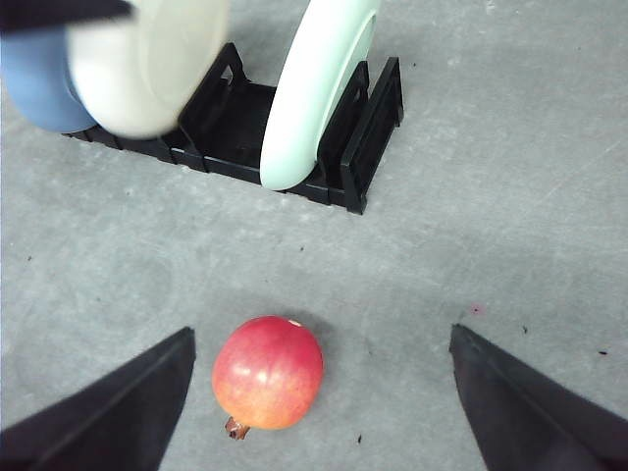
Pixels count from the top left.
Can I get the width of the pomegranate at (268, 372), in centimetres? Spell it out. eight centimetres
